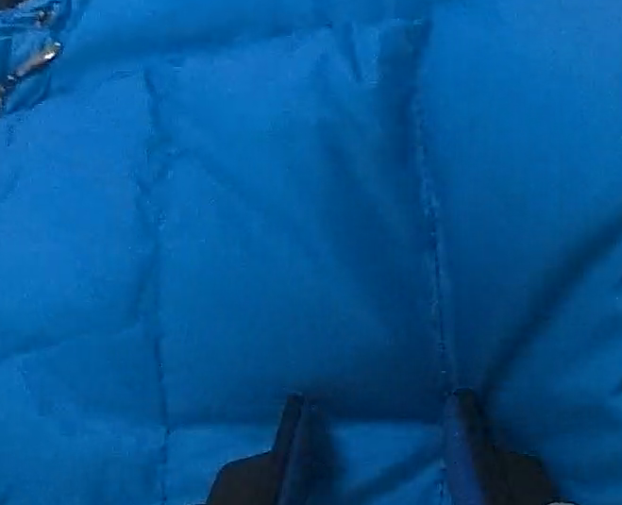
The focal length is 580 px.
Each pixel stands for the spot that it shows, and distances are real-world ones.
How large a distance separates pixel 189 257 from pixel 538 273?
73 millimetres

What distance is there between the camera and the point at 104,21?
0.18 meters

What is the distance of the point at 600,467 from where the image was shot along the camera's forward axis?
90 millimetres

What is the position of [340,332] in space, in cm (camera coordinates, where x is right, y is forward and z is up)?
(0.6, 11.2, -1.5)

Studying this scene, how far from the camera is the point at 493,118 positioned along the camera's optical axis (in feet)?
0.34

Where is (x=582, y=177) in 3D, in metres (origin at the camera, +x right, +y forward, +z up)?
(0.047, 0.092, 0.013)

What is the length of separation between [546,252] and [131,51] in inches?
5.54

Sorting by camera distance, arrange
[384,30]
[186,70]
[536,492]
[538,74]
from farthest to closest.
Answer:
[186,70]
[384,30]
[538,74]
[536,492]

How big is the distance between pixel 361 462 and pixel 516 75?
0.08 meters

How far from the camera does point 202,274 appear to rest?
124 mm

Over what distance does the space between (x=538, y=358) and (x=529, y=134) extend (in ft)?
0.13

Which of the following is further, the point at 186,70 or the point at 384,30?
the point at 186,70

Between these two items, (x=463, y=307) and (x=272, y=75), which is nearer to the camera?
(x=463, y=307)

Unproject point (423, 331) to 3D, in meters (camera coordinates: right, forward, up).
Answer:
(0.021, 0.109, -0.015)

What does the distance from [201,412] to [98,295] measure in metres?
0.04

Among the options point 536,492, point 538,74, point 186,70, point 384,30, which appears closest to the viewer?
point 536,492

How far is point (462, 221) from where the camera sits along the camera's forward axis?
10.7 centimetres

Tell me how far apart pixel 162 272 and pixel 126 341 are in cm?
1.8

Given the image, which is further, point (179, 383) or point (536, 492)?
point (179, 383)

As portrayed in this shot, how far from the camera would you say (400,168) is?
11.4cm

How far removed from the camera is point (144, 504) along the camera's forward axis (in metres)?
0.12

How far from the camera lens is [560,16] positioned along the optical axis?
0.329 feet

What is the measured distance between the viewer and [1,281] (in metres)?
0.15
